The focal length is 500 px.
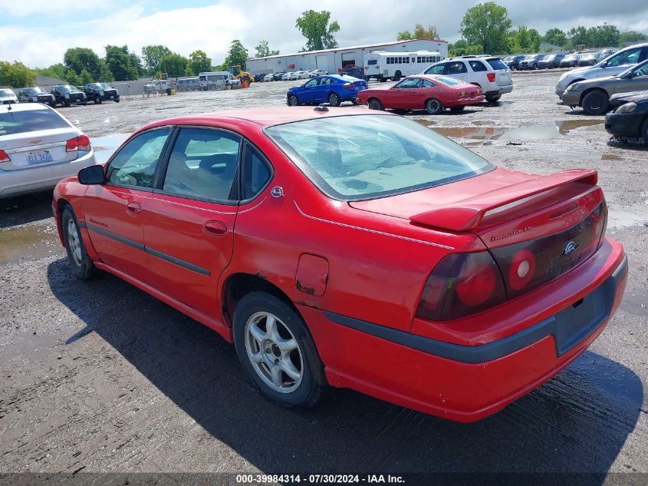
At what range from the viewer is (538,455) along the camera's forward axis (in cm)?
236

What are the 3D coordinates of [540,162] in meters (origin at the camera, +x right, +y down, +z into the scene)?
(3.72, -1.39, 8.64)

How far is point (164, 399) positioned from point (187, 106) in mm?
31604

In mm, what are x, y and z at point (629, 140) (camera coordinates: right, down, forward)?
(6016, -2025, 9891)

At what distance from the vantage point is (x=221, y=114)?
11.1 feet

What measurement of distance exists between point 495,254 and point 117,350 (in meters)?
2.76

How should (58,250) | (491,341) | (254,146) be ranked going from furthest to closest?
(58,250)
(254,146)
(491,341)

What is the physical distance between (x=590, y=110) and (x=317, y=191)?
14665 mm

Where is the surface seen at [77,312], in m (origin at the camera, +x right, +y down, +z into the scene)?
(-2.07, 0.59, 4.22)

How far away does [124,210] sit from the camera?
3752 millimetres

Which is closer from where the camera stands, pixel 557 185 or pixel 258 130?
pixel 557 185

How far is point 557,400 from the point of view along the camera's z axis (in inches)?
108

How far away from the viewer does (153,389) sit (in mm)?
3096

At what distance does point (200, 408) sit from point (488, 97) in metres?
19.3

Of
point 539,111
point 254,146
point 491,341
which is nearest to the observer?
point 491,341

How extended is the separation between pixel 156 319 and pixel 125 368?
70 centimetres

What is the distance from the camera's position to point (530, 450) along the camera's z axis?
239 cm

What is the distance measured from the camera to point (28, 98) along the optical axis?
4384 centimetres

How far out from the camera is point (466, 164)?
312 centimetres

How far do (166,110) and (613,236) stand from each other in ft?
91.4

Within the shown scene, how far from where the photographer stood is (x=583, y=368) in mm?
3039

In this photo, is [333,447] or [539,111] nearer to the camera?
[333,447]

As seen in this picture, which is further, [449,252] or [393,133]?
[393,133]
